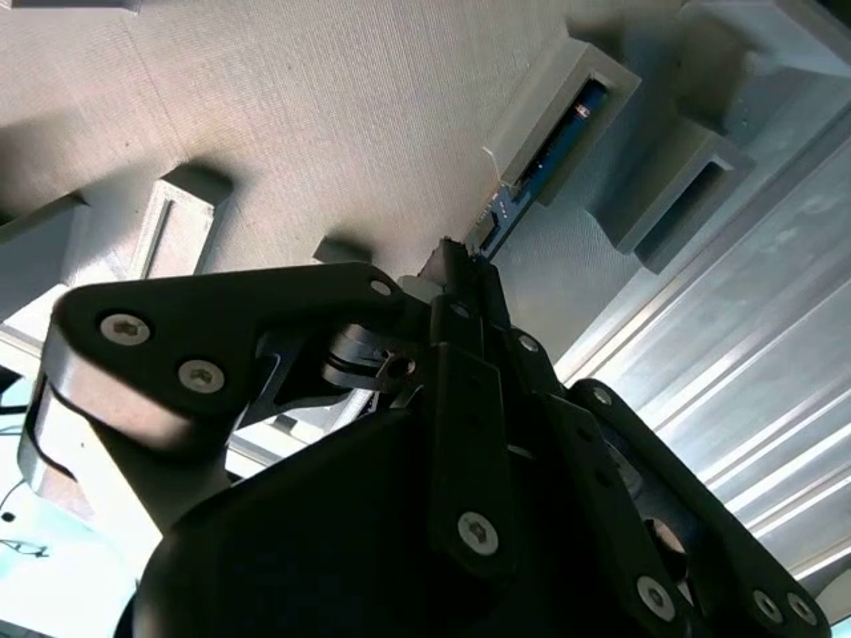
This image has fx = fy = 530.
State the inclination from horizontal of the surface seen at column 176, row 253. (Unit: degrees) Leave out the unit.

3

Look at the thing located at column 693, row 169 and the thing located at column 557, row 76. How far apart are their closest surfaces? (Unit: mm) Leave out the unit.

20

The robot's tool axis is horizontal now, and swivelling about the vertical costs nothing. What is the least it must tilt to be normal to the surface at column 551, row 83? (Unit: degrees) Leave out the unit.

3

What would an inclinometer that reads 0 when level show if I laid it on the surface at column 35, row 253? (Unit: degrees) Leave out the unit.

86

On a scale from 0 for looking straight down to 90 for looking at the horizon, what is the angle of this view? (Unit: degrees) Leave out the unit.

33

